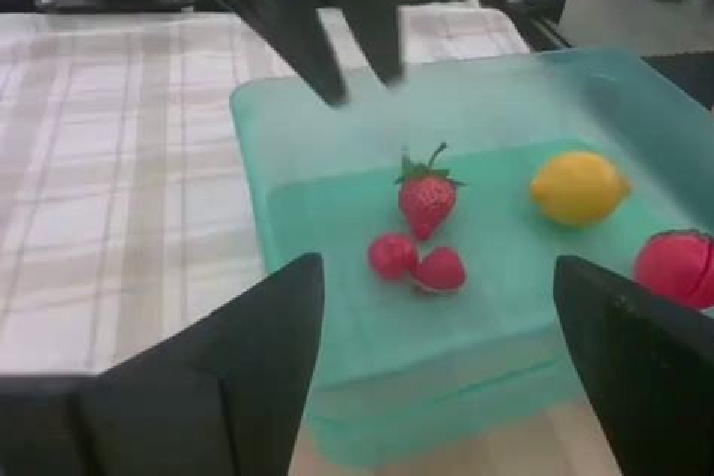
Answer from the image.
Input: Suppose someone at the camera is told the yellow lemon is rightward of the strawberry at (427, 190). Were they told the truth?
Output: yes
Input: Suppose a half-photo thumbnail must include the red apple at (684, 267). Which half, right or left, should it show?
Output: right
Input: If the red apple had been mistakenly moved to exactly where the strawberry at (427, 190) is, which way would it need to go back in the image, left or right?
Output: right
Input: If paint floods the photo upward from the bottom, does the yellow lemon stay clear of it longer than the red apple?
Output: yes
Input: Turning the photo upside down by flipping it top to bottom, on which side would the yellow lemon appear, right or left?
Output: right
